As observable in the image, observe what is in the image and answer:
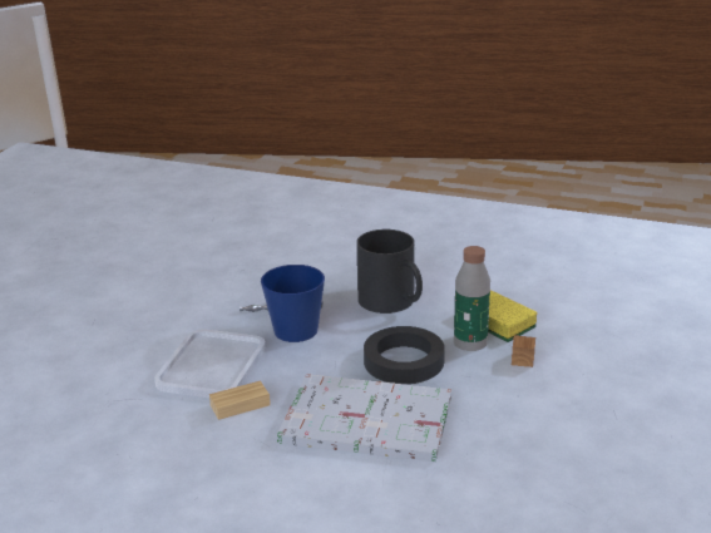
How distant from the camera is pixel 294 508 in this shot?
106.9 centimetres

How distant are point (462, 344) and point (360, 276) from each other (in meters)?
0.198

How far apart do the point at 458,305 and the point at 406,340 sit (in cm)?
9.3

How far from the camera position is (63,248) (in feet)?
5.476

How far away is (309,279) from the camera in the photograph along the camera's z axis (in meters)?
1.408

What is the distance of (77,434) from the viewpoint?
120.2 cm

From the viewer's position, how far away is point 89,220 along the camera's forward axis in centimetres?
177.3

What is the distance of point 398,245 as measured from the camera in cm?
148.3

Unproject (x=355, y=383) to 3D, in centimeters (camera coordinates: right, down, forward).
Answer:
(0.0, 15.5, 126.3)

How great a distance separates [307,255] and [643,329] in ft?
1.878

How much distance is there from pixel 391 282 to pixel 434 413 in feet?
0.924

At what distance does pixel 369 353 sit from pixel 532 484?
0.316 metres

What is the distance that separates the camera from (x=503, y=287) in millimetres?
1511

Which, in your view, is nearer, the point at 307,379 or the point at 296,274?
the point at 307,379

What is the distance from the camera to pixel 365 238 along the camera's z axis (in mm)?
1469

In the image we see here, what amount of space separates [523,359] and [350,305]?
301 mm

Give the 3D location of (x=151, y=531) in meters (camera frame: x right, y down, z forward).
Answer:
(-0.224, 0.290, 1.044)

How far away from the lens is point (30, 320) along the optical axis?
145.6cm

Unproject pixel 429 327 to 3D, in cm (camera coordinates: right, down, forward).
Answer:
(11.0, 9.1, 140.8)
